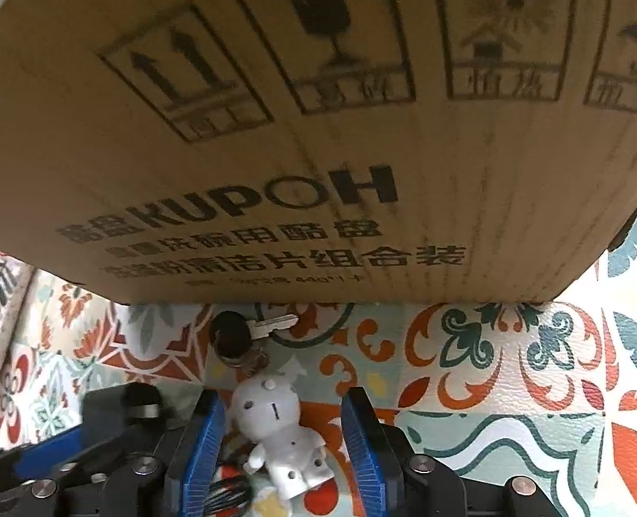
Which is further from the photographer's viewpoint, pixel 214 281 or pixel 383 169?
pixel 214 281

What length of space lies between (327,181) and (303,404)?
0.101m

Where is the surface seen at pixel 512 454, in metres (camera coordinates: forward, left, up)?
(0.102, -0.075, -0.069)

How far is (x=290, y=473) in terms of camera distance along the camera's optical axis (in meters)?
0.105

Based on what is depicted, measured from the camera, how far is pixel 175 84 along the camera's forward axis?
45mm

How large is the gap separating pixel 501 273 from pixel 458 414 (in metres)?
0.056

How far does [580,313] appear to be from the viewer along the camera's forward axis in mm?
115

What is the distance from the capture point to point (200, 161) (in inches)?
2.45

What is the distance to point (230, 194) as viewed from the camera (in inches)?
2.89

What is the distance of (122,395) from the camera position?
13.1cm

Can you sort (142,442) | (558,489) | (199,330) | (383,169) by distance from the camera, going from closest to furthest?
(383,169) → (558,489) → (142,442) → (199,330)

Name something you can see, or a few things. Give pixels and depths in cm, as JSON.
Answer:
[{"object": "black-headed key", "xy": [233, 335], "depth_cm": 15.3}, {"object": "small white figurine", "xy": [279, 437], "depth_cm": 11.3}]

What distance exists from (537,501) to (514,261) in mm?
64

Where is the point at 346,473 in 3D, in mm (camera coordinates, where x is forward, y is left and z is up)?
(118, -13, -82)

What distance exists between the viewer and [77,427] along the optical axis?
13.6 centimetres

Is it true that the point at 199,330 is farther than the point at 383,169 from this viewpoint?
Yes

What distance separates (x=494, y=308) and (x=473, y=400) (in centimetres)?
3.7

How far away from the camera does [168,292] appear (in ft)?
0.500
